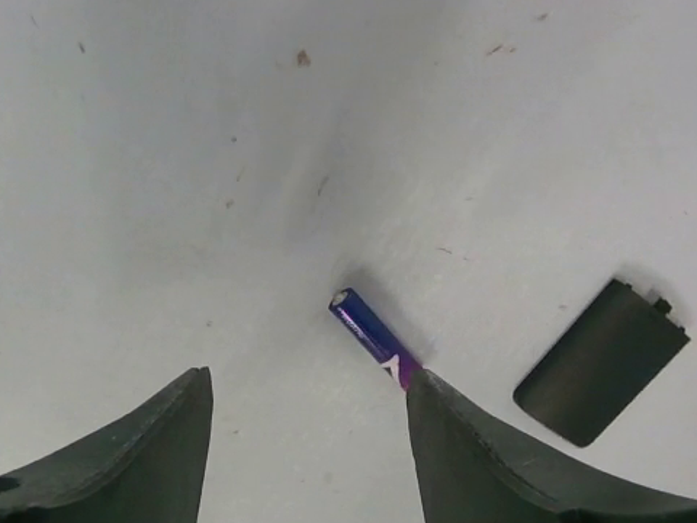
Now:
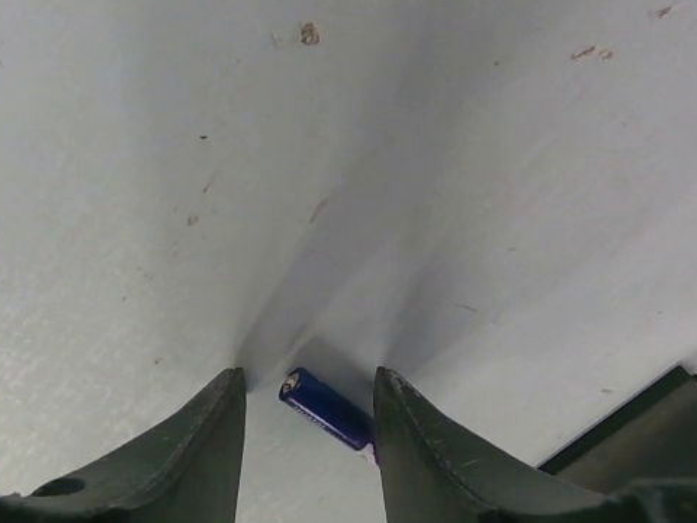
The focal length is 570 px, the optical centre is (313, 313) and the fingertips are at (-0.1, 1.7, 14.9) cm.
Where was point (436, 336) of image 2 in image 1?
[425, 274]
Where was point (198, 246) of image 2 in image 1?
[235, 223]
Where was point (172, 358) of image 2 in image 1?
[220, 319]
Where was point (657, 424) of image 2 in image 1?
[606, 328]
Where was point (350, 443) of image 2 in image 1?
[378, 355]
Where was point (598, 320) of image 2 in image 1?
[545, 248]
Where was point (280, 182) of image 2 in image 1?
[293, 167]
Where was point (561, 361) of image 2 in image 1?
[523, 285]
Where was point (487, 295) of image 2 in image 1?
[457, 238]
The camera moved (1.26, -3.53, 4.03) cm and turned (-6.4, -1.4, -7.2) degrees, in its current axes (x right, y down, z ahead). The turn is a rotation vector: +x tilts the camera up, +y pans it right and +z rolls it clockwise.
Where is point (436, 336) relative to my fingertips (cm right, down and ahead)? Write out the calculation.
Match in image 1: (425, 274)
Lens distortion: small
Corrected for the turn = (425, 274) rotated by (6.4, 1.4, 7.2) degrees = (449, 225)
Shift in y = 225 - 336 = -111 px
Pixels from centre = 225 - 313 = -88 px
Depth = (focal length * move down - pixels from centre * move ahead) / shift = (570 * (-3.53) - (-88) * 4.03) / (-111) = (-2012.1 - (-354.64)) / (-111) = -1657.46 / (-111) = 14.9 cm
Right of the camera = (x - centre x) * depth / focal length = (436 - 313) * 14.9 / 570 = 3.2 cm
Down from the camera = (y - centre y) * depth / focal length = (336 - 313) * 14.9 / 570 = 0.6 cm
Offset = (right, down, depth) - fingertips = (3.2, 0.6, 14.9) - (-0.1, 1.7, 14.9) = (3.3, -1.1, 0.0) cm
Between the fingers? maybe
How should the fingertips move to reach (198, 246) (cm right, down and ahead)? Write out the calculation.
Match in image 1: (235, 223)
Lens distortion: small
Corrected for the turn = (235, 223) rotated by (6.4, 1.4, 7.2) degrees = (264, 148)
Shift in y = 148 - 246 = -98 px
Pixels from centre = 148 - 313 = -165 px
Depth = (focal length * move down - pixels from centre * move ahead) / shift = (570 * (-3.53) - (-165) * 4.03) / (-98) = (-2012.1 - (-664.95)) / (-98) = -1347.15 / (-98) = 13.7 cm
Right of the camera = (x - centre x) * depth / focal length = (198 - 313) * 13.7 / 570 = -2.8 cm
Down from the camera = (y - centre y) * depth / focal length = (246 - 313) * 13.7 / 570 = -1.6 cm
Offset = (right, down, depth) - fingertips = (-2.8, -1.6, 13.7) - (-0.1, 1.7, 14.9) = (-2.7, -3.3, -1.2) cm
Between the fingers? no
